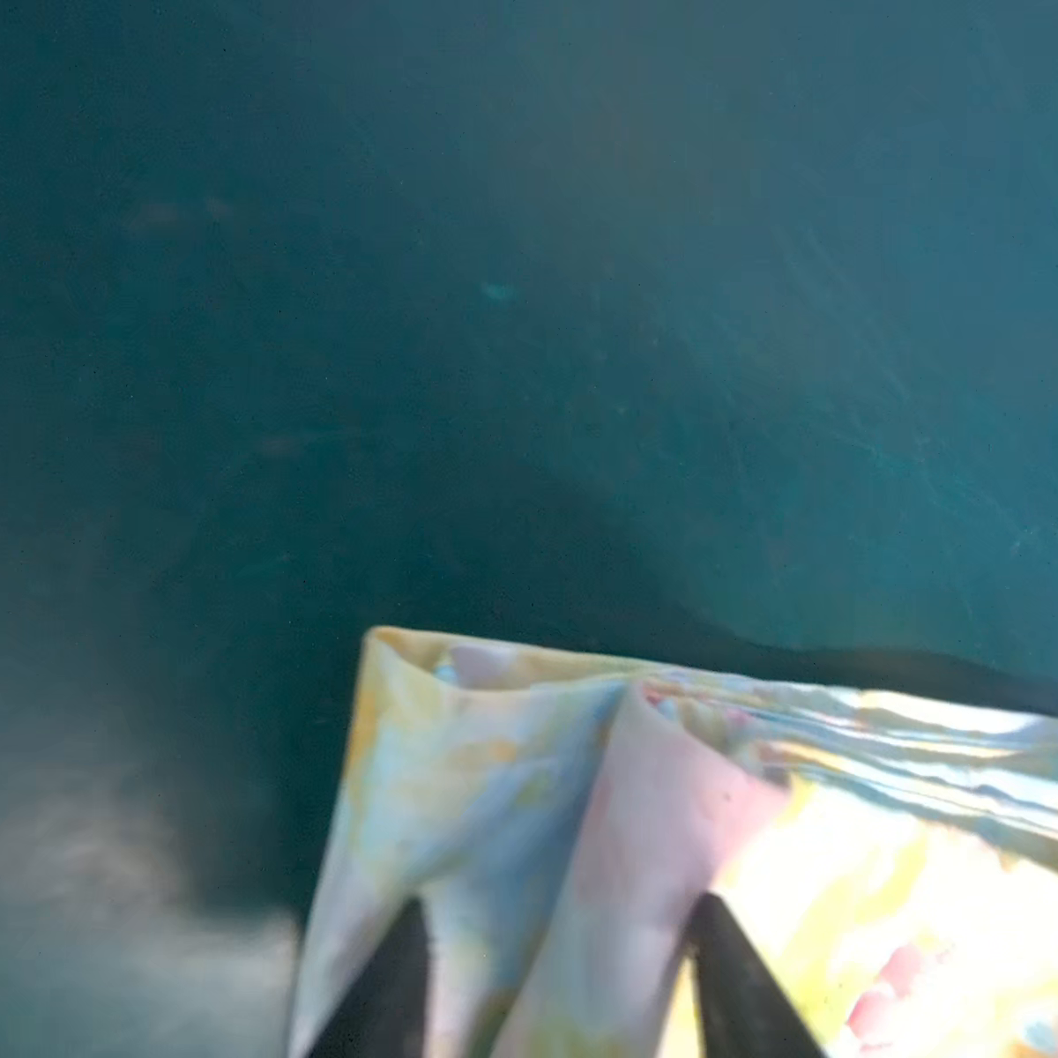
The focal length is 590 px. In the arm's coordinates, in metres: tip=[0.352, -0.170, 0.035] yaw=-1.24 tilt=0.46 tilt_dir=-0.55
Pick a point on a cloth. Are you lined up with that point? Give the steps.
Cloth: at (945, 857)
Going straight down, the gripper lands at: (565, 886)
Gap right in the picture ≈ 0.093 m
Gap up in the picture ≈ -0.021 m (measured parallel to the ground, though from here the point appears above the landing spot)
Picture right, in the arm's axes = (cos(yaw), sin(yaw)) = (cos(-1.24), sin(-1.24)) = (0.325, -0.946)
Picture up, in the arm's axes = (-sin(yaw), cos(yaw)) = (0.946, 0.325)
Move = gap right × picture right + gap up × picture up = 0.093 × (0.325, -0.946) + (-0.021) × (0.946, 0.325) = (0.010, -0.095) m
New position = tip + move = (0.352, -0.170) + (0.010, -0.095) = (0.362, -0.265) m
Length of the move = √(0.010² + (-0.095)²) = 0.096 m
Lined up (within 0.02 m)? 0.096 ≥ 0.02, so no
